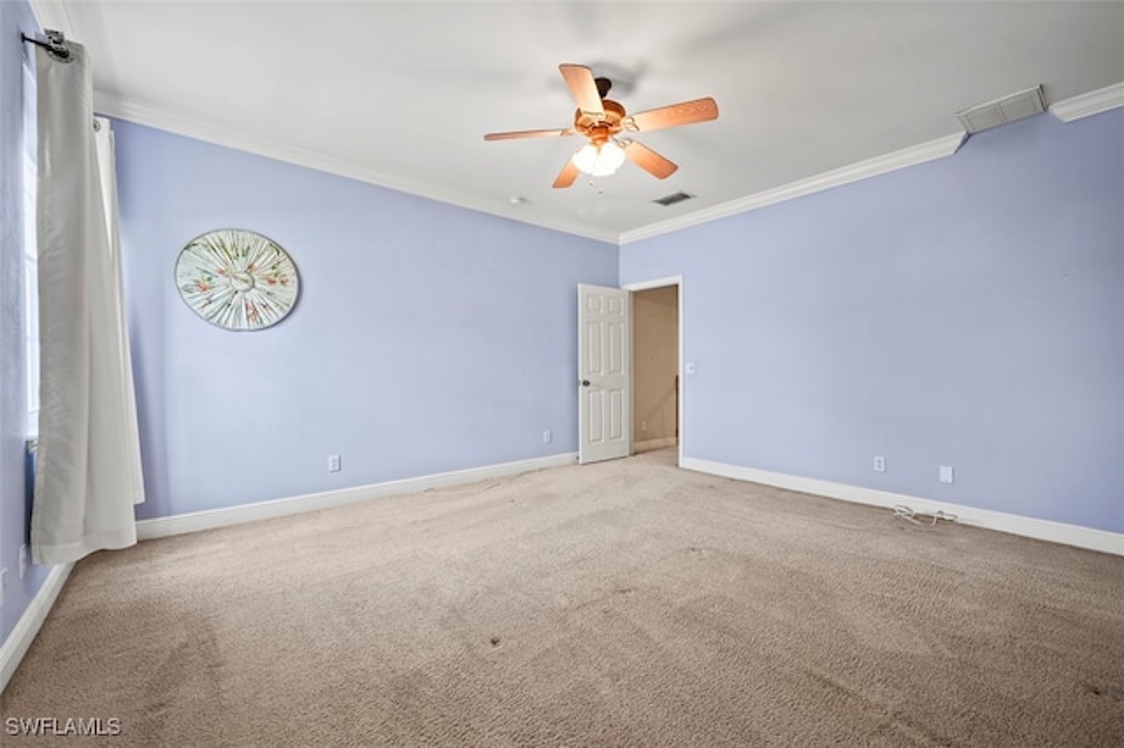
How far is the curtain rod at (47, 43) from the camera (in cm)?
193.4
